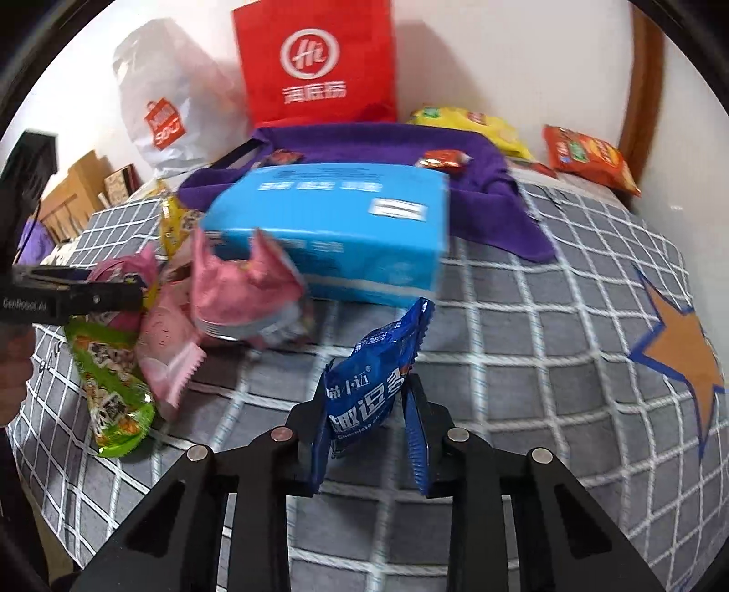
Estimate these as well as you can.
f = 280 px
Q1. Of the two, the spot at (x=201, y=413) and the spot at (x=342, y=160), which one is farther back?
A1. the spot at (x=342, y=160)

Q2. What's the depth to the spot at (x=401, y=508)? Roughly is fine. Say it as you would aloud.
A2. ten centimetres

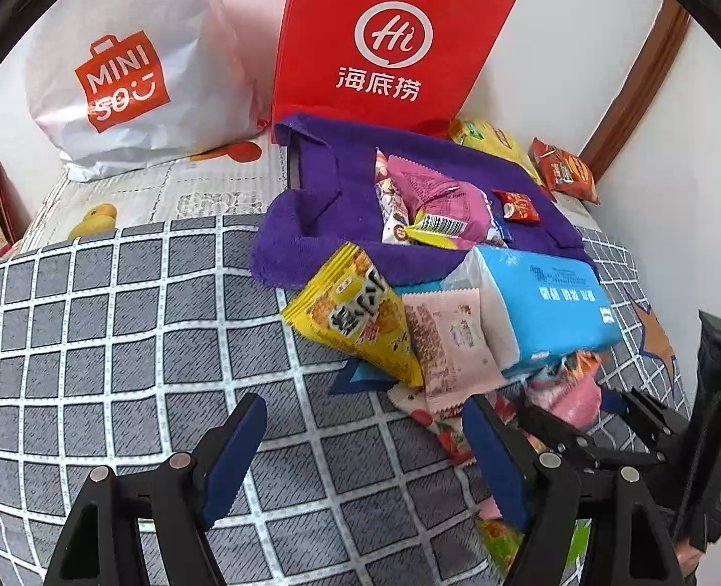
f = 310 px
Q3. Of the two, the spot at (x=133, y=340) and the spot at (x=211, y=168), which one is farther back?
A3. the spot at (x=211, y=168)

Q4. What's the depth to the spot at (x=182, y=438)? Roughly is fine. Say it as you would aloud.
A4. fourteen centimetres

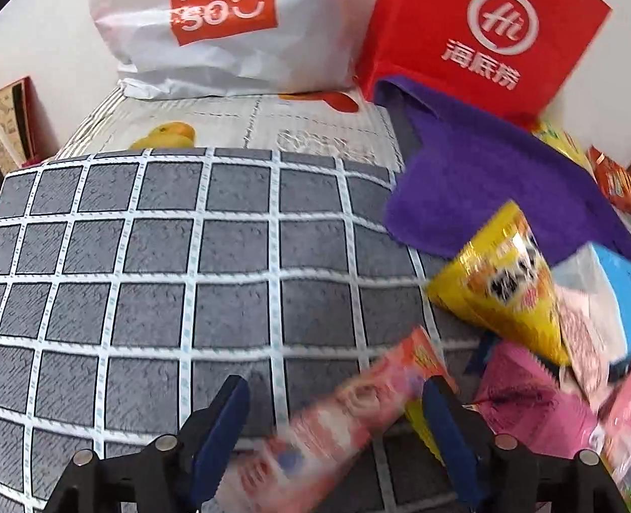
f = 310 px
Q5. Of the two, the spot at (x=341, y=268) and the spot at (x=259, y=125), which one is farther back?
A5. the spot at (x=259, y=125)

Q6. What's the depth to the spot at (x=384, y=167)? Roughly is fine. Say it as you would aloud.
A6. twenty-three centimetres

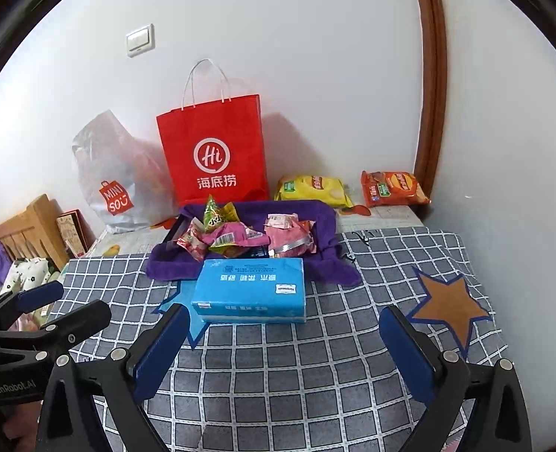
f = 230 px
Q7. Of the two, the spot at (x=383, y=350) and the spot at (x=391, y=204), which one is farther back?
A7. the spot at (x=391, y=204)

Q8. What's the depth to the spot at (x=295, y=367)? Roughly is fine. Say it as you would aloud.
A8. twenty-five centimetres

